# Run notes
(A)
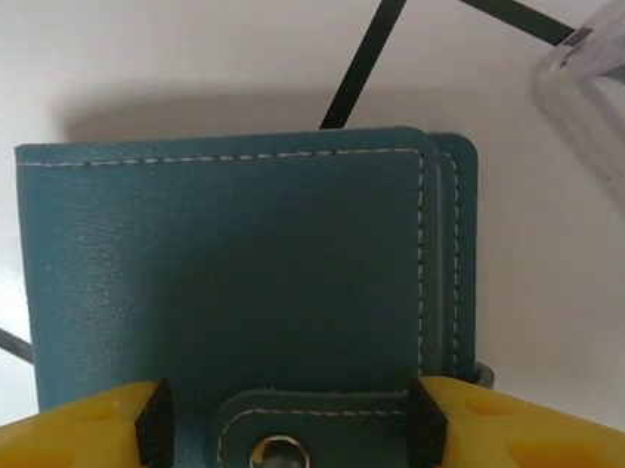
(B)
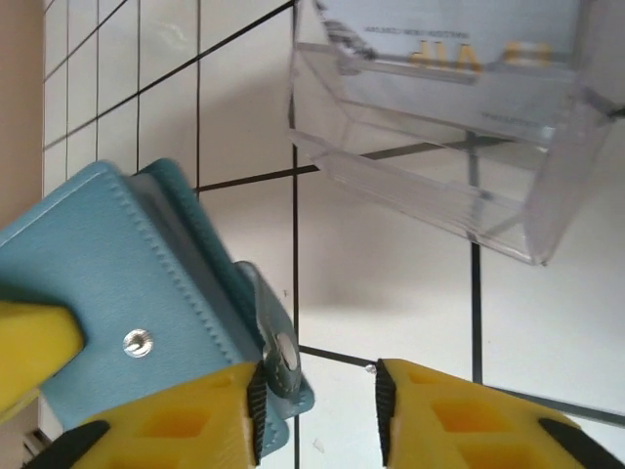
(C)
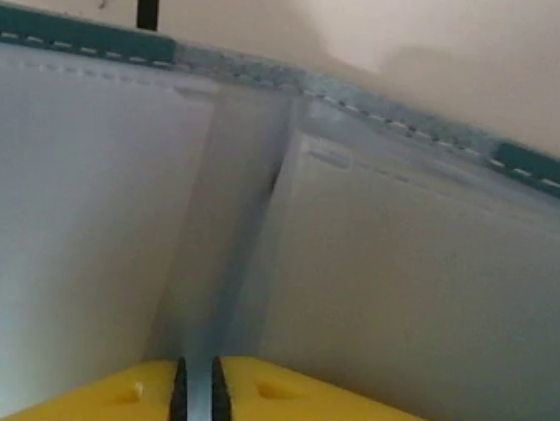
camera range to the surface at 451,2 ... 7.9 cm
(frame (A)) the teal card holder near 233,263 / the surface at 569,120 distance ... 6.4 cm
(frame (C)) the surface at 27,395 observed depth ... 7.9 cm
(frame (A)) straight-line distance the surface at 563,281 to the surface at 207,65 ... 7.7 cm
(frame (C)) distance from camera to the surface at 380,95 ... 8.4 cm
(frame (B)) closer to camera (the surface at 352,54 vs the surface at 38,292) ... the surface at 38,292
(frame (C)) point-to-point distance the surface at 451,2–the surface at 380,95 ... 1.4 cm
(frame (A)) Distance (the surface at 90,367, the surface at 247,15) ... 6.7 cm
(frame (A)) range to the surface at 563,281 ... 11.1 cm
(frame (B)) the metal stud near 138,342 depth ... 12.1 cm
